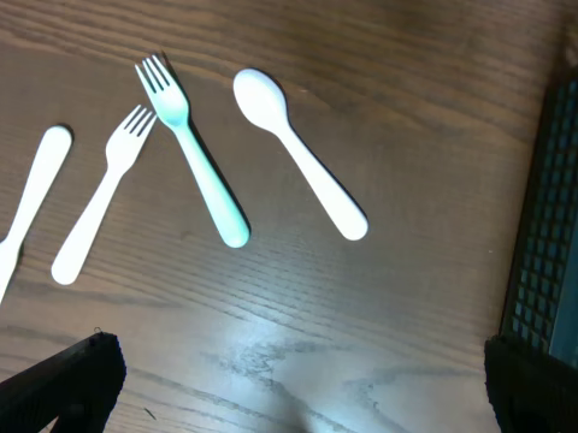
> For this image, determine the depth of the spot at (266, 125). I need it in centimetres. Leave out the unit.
30.8
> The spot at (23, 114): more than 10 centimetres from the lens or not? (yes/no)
yes
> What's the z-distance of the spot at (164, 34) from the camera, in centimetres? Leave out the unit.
31.1
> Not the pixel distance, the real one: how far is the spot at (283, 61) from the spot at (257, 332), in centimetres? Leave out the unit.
21.8
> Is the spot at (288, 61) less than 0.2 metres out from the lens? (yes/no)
no
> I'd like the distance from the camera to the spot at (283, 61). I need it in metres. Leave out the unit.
0.306
